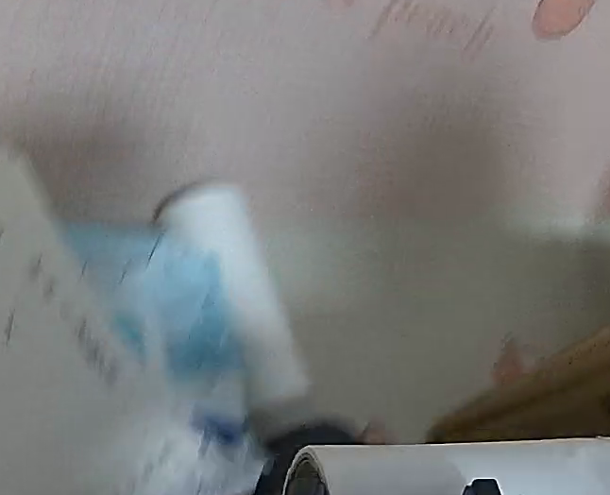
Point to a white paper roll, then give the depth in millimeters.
(539, 486), 126 millimetres

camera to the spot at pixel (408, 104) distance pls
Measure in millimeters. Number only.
345

